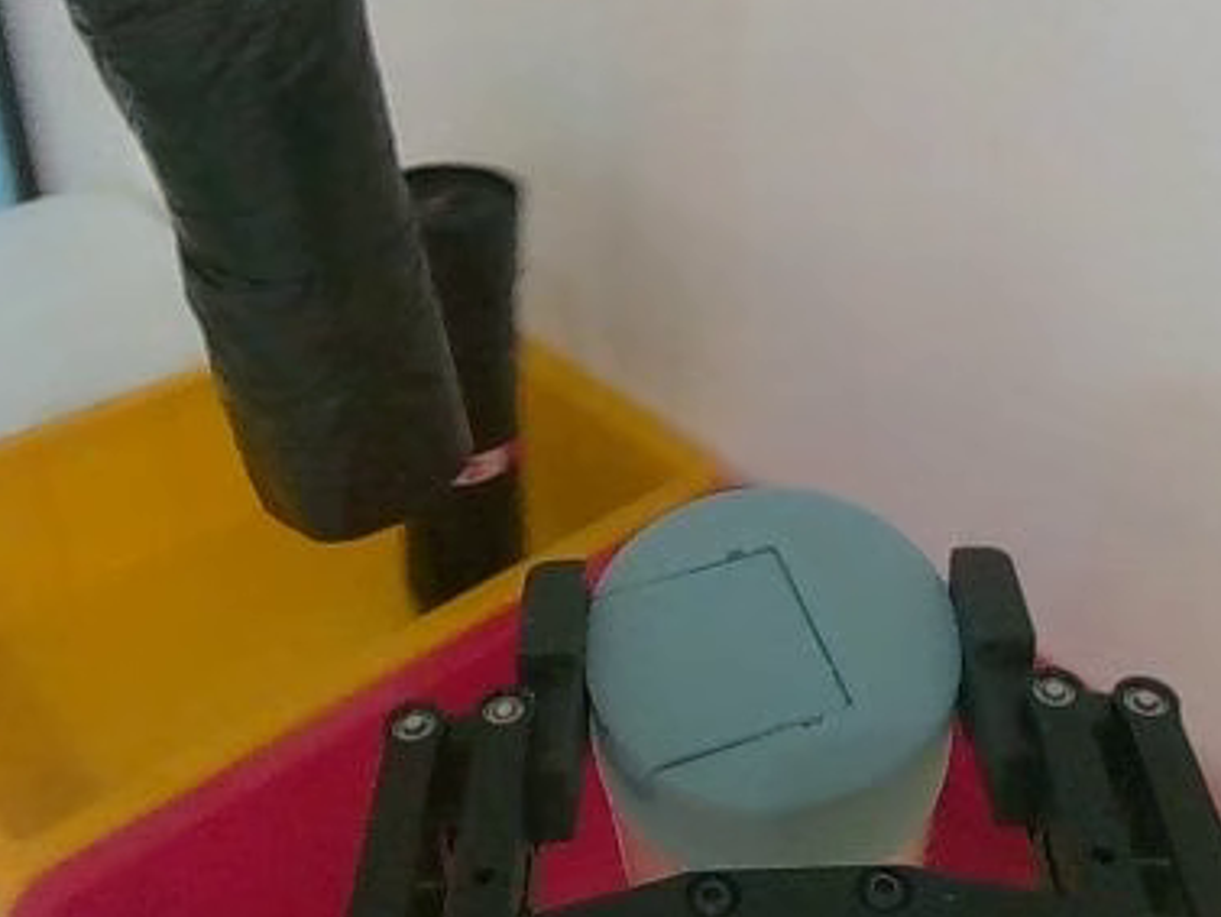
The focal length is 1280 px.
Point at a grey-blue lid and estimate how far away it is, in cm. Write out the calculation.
Pixel: (765, 662)
Edge pixels: (591, 687), (959, 669)
Size in the image = sqrt((959 - 591)^2 + (687 - 669)^2) = 368 px
Real size: about 4.6 cm
Distance from the camera = focal length * real size / size in the image = 1280 * 4.6 / 368 = 16.0 cm
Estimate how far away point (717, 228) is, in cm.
41.2
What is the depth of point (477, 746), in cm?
14.4
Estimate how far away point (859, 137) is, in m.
0.36
